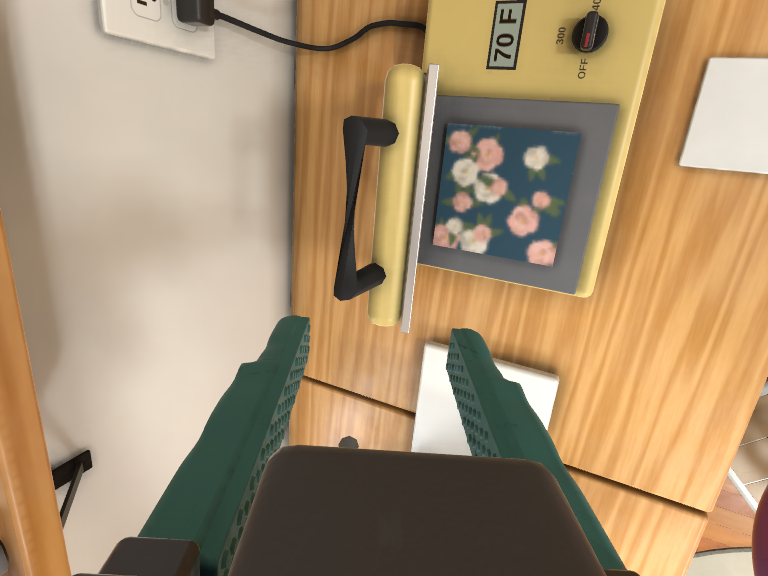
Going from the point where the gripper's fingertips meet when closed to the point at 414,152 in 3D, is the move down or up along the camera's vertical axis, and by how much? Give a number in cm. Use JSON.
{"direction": "up", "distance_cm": 10.4}

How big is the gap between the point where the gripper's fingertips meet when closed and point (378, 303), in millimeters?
138

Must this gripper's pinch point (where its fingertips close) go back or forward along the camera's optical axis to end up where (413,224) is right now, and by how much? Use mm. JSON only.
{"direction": "forward", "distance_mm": 118}

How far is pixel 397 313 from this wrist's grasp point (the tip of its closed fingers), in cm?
14.2

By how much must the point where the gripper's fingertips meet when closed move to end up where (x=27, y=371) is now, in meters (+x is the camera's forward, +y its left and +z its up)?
(0.039, 0.163, -0.018)

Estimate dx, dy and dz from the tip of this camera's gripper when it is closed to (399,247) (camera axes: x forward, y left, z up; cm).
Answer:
(12.5, -1.2, 4.7)

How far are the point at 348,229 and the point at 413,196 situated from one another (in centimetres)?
5.8

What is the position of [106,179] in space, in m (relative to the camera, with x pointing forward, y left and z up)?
(0.373, 0.232, 0.091)

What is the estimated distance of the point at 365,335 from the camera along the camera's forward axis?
2.002 ft

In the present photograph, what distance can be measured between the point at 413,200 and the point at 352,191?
57 mm

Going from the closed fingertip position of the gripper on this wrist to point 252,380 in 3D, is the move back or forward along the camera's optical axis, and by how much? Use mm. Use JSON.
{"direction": "back", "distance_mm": 49}

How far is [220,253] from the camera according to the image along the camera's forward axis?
51.0 cm

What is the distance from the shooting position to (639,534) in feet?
1.70

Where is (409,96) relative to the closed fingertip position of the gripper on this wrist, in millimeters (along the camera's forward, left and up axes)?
(95, -17, 133)

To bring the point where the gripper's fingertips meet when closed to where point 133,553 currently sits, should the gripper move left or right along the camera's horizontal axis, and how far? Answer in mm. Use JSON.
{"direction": "left", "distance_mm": 35}

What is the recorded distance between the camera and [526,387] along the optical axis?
51.0 centimetres

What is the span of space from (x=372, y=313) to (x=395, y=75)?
15.1cm

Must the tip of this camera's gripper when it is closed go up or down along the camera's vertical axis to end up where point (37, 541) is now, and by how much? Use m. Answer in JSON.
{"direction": "down", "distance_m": 0.109}

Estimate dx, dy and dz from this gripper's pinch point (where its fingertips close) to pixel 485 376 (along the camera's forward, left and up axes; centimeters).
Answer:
(-3.7, -3.1, -0.5)

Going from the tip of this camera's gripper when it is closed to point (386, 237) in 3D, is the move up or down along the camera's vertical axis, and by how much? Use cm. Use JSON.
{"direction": "up", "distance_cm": 5.3}
